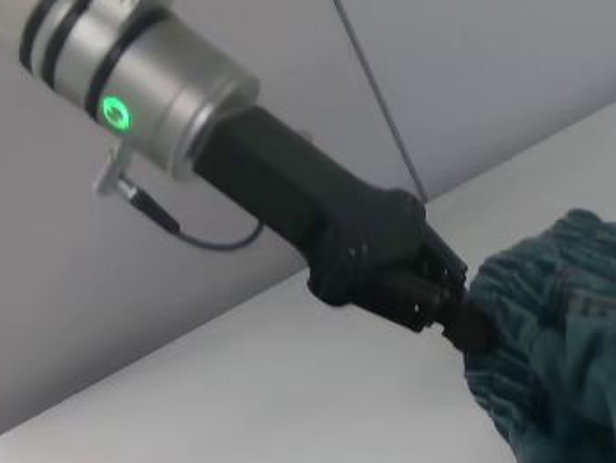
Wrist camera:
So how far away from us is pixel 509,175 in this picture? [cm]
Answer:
81.3
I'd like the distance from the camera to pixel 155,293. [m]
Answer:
0.831
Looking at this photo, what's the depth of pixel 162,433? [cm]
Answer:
68.5
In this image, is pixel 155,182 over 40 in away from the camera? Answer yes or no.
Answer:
no
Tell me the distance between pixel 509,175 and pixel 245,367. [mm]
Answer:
257
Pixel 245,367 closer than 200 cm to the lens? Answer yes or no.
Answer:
yes
